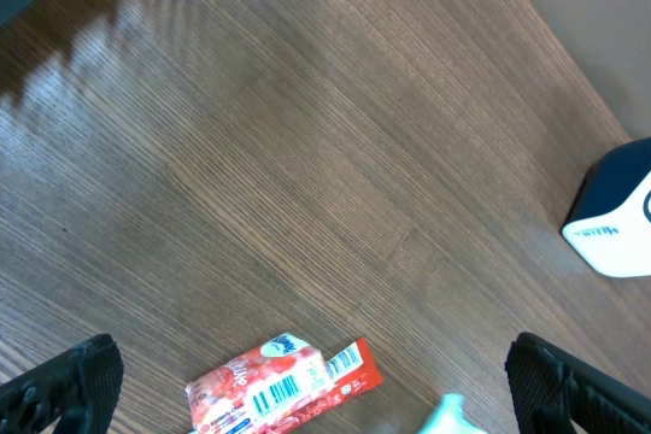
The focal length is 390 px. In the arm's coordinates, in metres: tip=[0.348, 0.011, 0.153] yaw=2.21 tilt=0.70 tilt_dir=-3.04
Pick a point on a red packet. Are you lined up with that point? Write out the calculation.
Red packet: at (352, 368)
Going straight down, the gripper lands at: (211, 301)
Offset right in the picture ~ 0.096 m
Offset up in the picture ~ -0.048 m
Picture right, in the arm's axes = (cos(yaw), sin(yaw)) = (cos(2.21), sin(2.21)) = (-0.597, 0.803)
Picture up, in the arm's axes = (-sin(yaw), cos(yaw)) = (-0.803, -0.597)
Move = offset right * picture right + offset up * picture up = 0.096 * (-0.597, 0.803) + (-0.048) * (-0.803, -0.597) = (-0.019, 0.106) m
Target = tip + move = (0.348, 0.011) + (-0.019, 0.106) = (0.329, 0.117) m
Distance to move = sqrt((-0.019)**2 + 0.106**2) = 0.108 m
Lined up (within 0.02 m)? 0.108 >= 0.02, so no
